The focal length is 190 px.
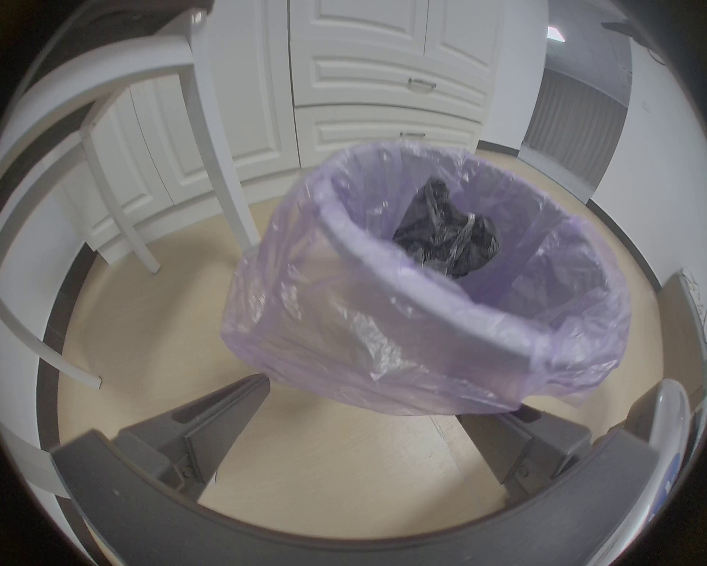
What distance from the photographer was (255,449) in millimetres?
185

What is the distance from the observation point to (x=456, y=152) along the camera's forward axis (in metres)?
0.163

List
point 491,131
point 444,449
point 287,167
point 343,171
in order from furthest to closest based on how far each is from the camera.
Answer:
point 491,131 > point 287,167 > point 444,449 > point 343,171

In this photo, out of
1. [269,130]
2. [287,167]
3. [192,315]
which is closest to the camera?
[192,315]

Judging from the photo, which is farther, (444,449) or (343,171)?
(444,449)

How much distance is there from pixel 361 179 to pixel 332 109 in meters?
0.483

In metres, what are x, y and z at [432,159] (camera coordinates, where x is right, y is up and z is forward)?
(0.082, 0.129, 0.167)

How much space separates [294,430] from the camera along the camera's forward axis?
207 millimetres

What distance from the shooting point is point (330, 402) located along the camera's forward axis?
232mm

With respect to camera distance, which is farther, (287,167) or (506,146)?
(506,146)

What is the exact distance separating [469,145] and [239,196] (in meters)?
0.950

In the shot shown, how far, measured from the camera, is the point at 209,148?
146 mm

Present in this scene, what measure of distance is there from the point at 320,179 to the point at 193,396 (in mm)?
350

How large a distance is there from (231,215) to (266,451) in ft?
1.031

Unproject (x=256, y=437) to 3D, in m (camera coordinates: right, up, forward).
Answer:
(-0.130, -0.206, 0.196)

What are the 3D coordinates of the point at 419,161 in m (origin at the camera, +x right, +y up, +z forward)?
(0.067, 0.124, 0.168)

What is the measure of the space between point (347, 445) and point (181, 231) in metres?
0.709

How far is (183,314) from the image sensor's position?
30.2 cm

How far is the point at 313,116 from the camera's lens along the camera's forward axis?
41.2 centimetres

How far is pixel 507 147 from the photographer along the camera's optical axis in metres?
1.399

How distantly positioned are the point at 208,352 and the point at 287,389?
0.506 ft

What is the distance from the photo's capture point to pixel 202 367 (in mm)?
245

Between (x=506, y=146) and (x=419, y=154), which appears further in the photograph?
(x=506, y=146)
